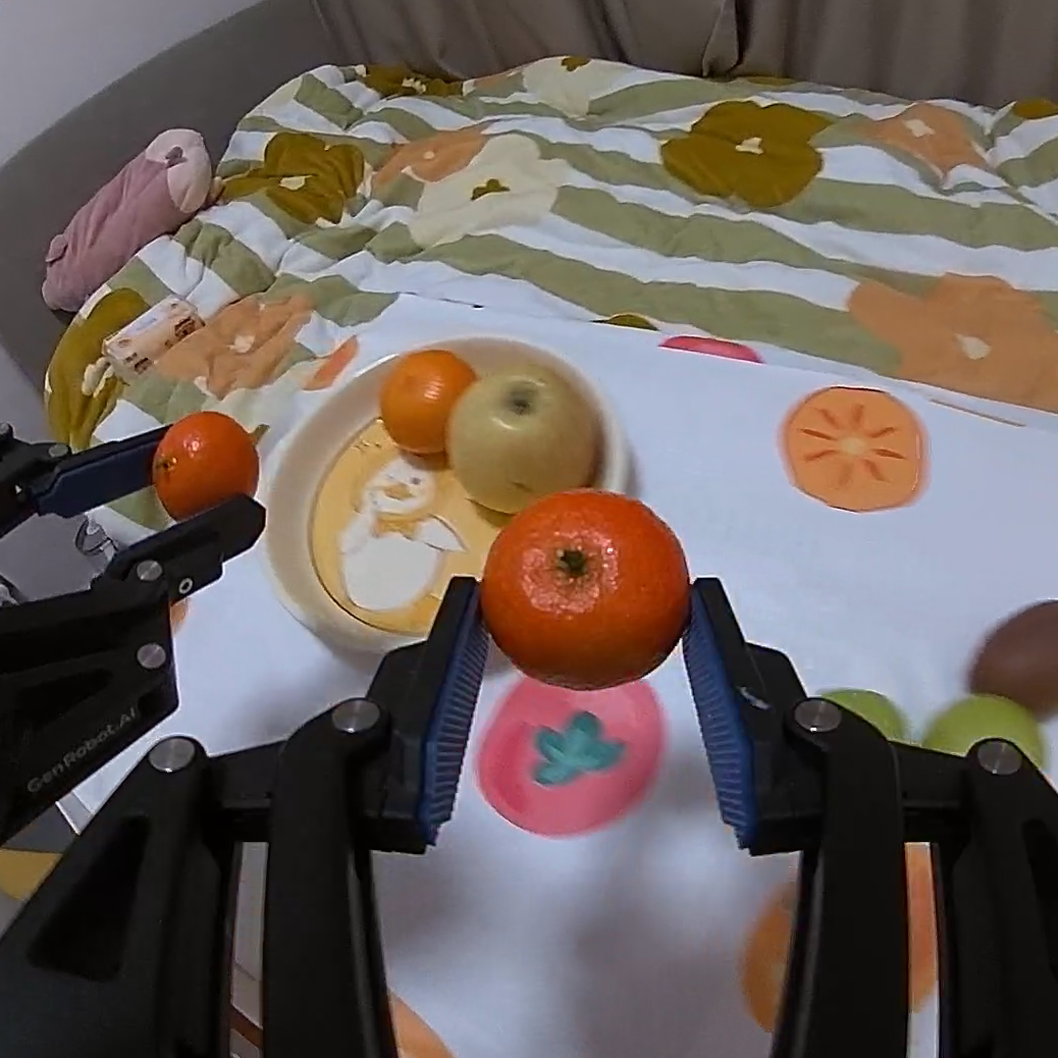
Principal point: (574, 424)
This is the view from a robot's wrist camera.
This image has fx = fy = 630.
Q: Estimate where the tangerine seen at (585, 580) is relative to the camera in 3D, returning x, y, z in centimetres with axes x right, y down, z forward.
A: (0.2, 2.4, 10.4)
